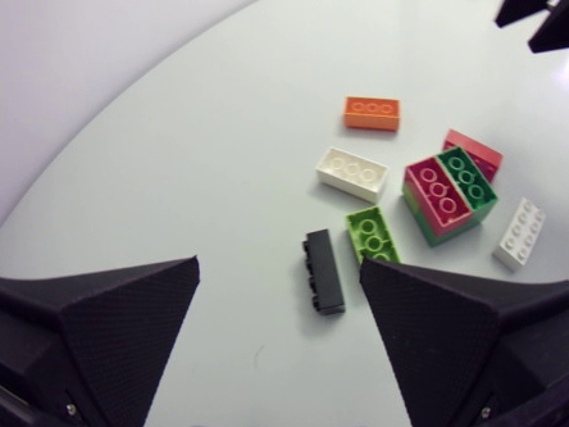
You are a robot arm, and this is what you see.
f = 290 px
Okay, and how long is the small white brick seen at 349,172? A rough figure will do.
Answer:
6 centimetres end to end.
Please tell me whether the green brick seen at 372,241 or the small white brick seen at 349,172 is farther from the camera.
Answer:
It's the small white brick.
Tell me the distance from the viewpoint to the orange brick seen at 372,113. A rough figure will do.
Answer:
It's about 30 centimetres away.
